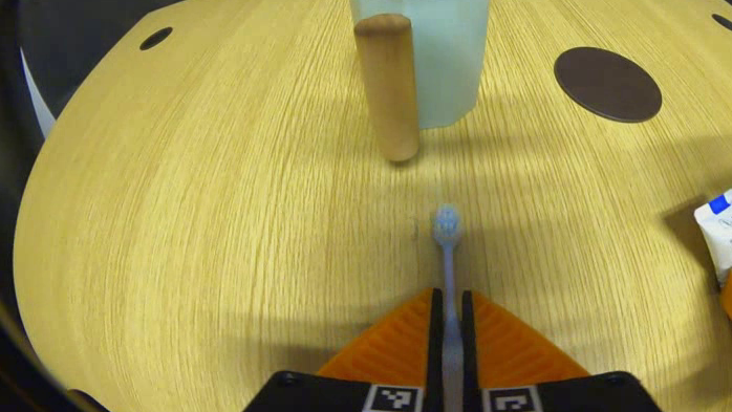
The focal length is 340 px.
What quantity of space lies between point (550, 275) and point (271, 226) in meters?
0.172

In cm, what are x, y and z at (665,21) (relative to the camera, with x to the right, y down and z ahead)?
(36.9, -25.7, 23.2)

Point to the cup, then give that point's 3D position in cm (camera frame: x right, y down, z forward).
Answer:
(425,41), at (2.7, -9.6, 15.3)

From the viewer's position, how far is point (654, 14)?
0.789ft

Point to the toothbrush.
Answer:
(446, 259)

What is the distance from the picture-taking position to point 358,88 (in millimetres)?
262

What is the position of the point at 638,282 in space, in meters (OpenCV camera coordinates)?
(0.152, 0.061, 0.145)

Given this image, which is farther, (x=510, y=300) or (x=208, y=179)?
(x=208, y=179)

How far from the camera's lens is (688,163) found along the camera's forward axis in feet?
0.544

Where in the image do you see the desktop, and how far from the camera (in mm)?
(222, 208), 230 mm

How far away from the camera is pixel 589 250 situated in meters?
0.162

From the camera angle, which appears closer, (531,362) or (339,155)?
(531,362)

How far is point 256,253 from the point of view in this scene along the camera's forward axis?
209mm

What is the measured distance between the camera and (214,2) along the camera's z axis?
407 mm

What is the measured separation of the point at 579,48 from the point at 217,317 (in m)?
0.383

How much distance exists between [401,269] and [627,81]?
0.853 ft

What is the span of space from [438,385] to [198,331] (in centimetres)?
17.3

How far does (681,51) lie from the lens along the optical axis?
20.9cm

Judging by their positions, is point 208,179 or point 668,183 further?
point 208,179

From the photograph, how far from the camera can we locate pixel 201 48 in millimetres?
345
